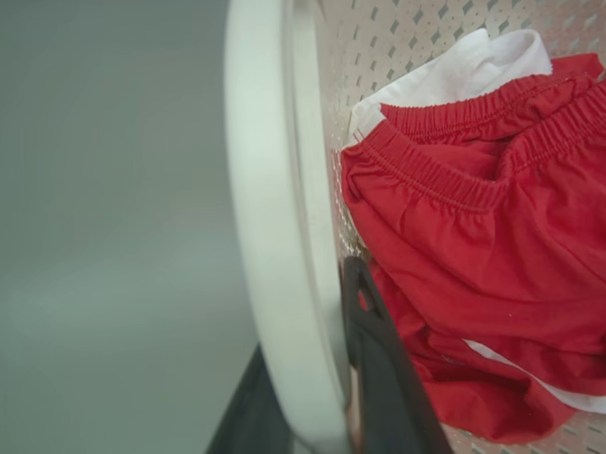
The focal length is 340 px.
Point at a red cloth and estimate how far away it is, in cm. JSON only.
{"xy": [545, 220], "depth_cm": 15.5}
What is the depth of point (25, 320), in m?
0.341
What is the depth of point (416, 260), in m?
0.169
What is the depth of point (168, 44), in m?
0.365
